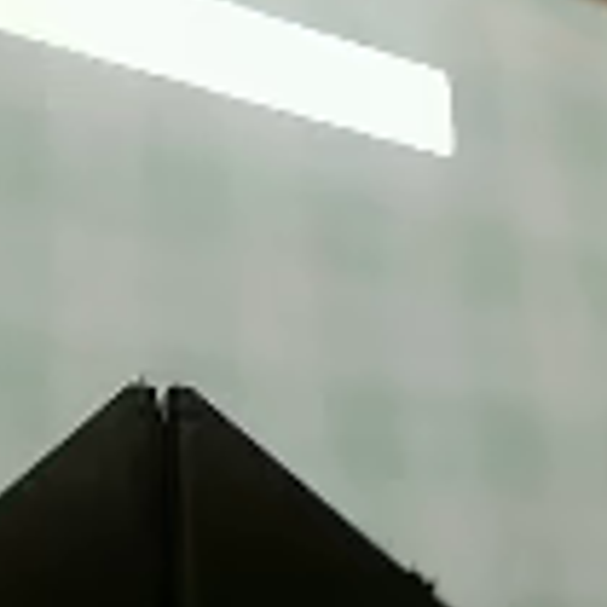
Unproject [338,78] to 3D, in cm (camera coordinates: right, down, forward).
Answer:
(1.5, -9.6, 58.9)

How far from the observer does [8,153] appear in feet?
1.570

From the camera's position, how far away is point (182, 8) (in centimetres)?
54.6

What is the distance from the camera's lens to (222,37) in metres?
0.555

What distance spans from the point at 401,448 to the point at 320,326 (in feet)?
0.187

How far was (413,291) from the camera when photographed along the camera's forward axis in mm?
577

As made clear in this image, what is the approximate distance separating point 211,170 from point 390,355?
0.340 feet

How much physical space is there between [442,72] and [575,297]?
11.8 cm

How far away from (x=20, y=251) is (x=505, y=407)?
22.4 cm

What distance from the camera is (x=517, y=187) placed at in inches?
25.11

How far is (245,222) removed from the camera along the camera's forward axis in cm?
53.4

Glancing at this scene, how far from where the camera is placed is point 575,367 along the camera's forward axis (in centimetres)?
62.2

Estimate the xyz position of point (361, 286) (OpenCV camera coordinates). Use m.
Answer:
(0.023, -0.007, 0.561)

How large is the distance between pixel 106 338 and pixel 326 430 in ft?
0.320

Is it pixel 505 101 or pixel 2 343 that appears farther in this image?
pixel 505 101

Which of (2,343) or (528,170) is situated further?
(528,170)

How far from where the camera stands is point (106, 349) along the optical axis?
0.479 metres

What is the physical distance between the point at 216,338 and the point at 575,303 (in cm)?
19.8

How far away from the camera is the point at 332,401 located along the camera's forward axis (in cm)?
53.5

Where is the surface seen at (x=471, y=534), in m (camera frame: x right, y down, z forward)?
(0.065, 0.090, 0.557)
